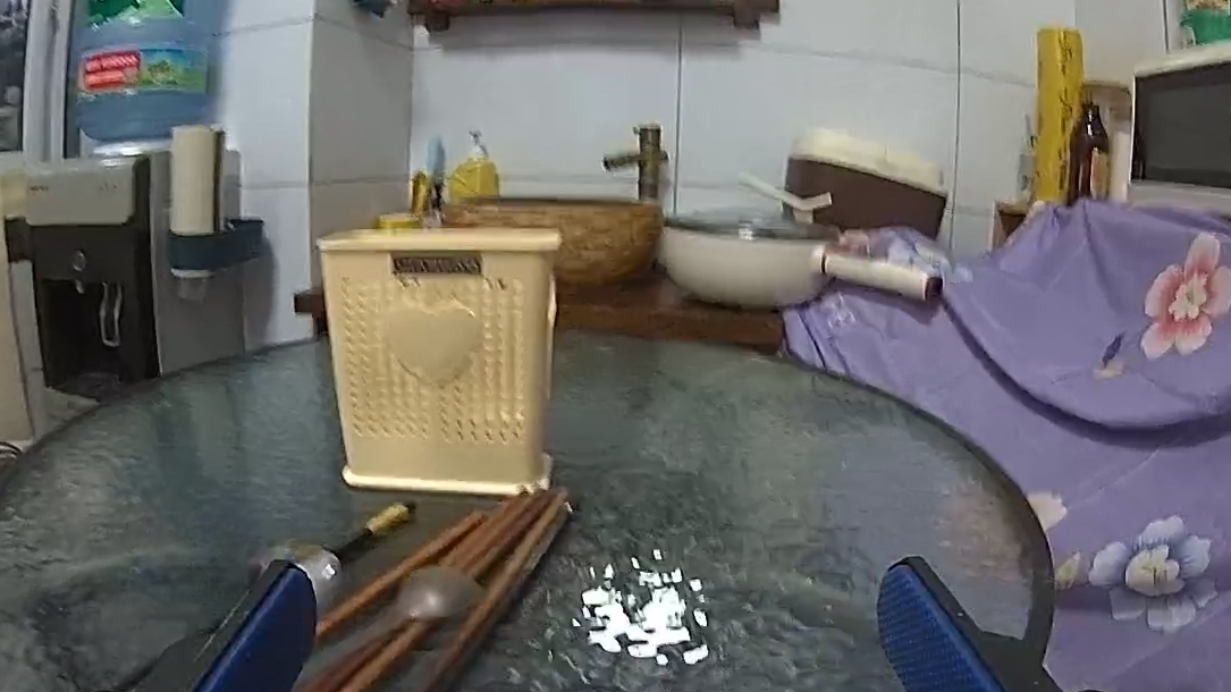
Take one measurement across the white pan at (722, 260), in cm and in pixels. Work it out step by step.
True size ~ 12.2 cm
Opposite edges: (800, 222), (800, 303)
Apparent size = 303 - 222 = 81 px
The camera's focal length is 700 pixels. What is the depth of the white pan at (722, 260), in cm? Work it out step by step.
Depth = focal length * true size / apparent size = 700 * 12.2 / 81 = 105.4 cm
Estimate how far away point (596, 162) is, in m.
1.430
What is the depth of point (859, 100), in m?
1.295
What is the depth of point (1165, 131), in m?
0.756
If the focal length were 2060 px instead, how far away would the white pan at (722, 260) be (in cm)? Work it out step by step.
Depth = focal length * true size / apparent size = 2060 * 12.2 / 81 = 310.3 cm
